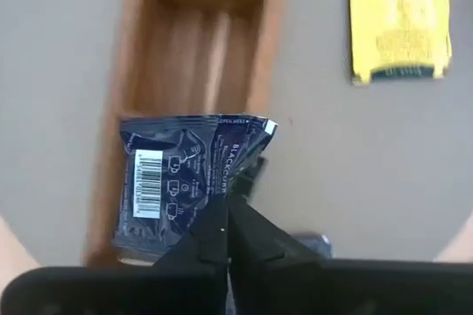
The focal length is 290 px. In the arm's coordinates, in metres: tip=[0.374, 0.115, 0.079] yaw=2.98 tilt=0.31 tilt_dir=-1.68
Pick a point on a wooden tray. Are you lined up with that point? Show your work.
Wooden tray: at (194, 66)
Going straight down, the gripper lands at: (215, 179)
Error right in the image ~ -0.015 m
Error up in the image ~ 0.075 m
Image right, in the arm's axes = (cos(yaw), sin(yaw)) = (cos(2.98), sin(2.98)) = (-0.987, 0.161)
Image up, in the arm's axes = (-sin(yaw), cos(yaw)) = (-0.161, -0.987)
Move = error right * image right + error up * image up = -0.015 * (-0.987, 0.161) + 0.075 * (-0.161, -0.987) = (0.003, -0.076) m
Goal = tip + move = (0.374, 0.115) + (0.003, -0.076) = (0.377, 0.039) m
Length of the move = sqrt(0.003**2 + (-0.076)**2) = 0.076 m
Lined up (within 0.02 m)? 0.076 >= 0.02, so no
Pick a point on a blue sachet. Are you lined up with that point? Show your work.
Blue sachet: at (189, 151)
Going straight down, the gripper lands at: (215, 179)
Error right in the image ~ -0.015 m
Error up in the image ~ 0.021 m
Image right, in the arm's axes = (cos(yaw), sin(yaw)) = (cos(2.98), sin(2.98)) = (-0.987, 0.161)
Image up, in the arm's axes = (-sin(yaw), cos(yaw)) = (-0.161, -0.987)
Move = error right * image right + error up * image up = -0.015 * (-0.987, 0.161) + 0.021 * (-0.161, -0.987) = (0.011, -0.023) m
Goal = tip + move = (0.374, 0.115) + (0.011, -0.023) = (0.385, 0.092) m
Length of the move = sqrt(0.011**2 + (-0.023)**2) = 0.025 m
Lined up (within 0.02 m)? 0.025 >= 0.02, so no
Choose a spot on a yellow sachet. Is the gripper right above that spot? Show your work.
Yellow sachet: at (399, 27)
Going straight down, the gripper lands at: (215, 179)
Error right in the image ~ 0.119 m
Error up in the image ~ 0.102 m
Image right, in the arm's axes = (cos(yaw), sin(yaw)) = (cos(2.98), sin(2.98)) = (-0.987, 0.161)
Image up, in the arm's axes = (-sin(yaw), cos(yaw)) = (-0.161, -0.987)
Move = error right * image right + error up * image up = 0.119 * (-0.987, 0.161) + 0.102 * (-0.161, -0.987) = (-0.134, -0.082) m
Goal = tip + move = (0.374, 0.115) + (-0.134, -0.082) = (0.240, 0.033) m
Length of the move = sqrt((-0.134)**2 + (-0.082)**2) = 0.157 m
Lined up (within 0.02 m)? 0.157 >= 0.02, so no
